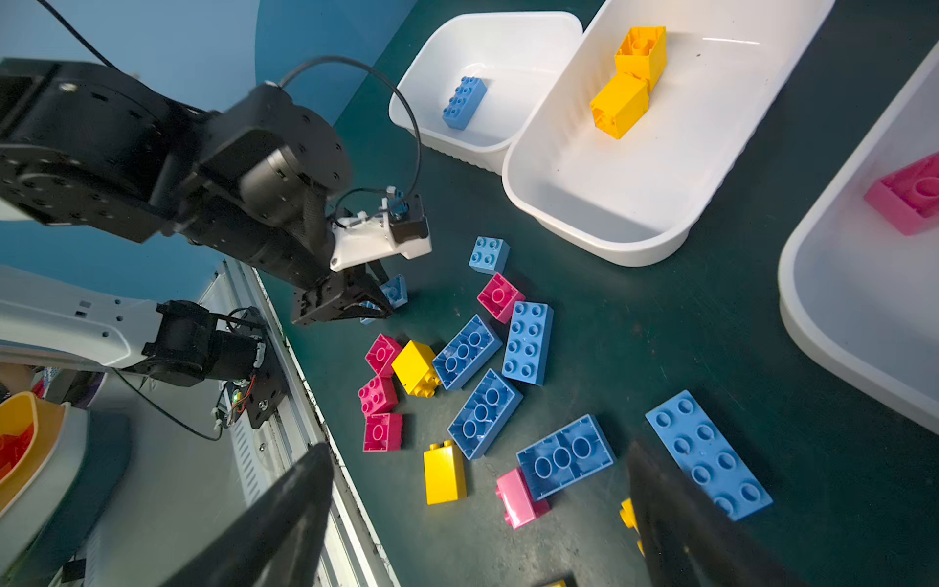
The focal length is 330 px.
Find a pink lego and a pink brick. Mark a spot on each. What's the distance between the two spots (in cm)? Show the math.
Pink lego: at (523, 510), depth ~ 22.9 cm
Pink brick: at (376, 396), depth ~ 34.3 cm
Offset across the image ~ 13.9 cm
Depth offset = 34.3 - 22.9 = 11.4 cm
Total distance = sqrt(offset across the image**2 + depth offset**2) = sqrt(13.9**2 + 11.4**2) = 18.0 cm
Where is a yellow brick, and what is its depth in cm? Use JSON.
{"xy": [445, 480], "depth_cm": 28.1}
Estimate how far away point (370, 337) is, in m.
0.41
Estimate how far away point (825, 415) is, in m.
0.20
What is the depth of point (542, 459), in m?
0.25
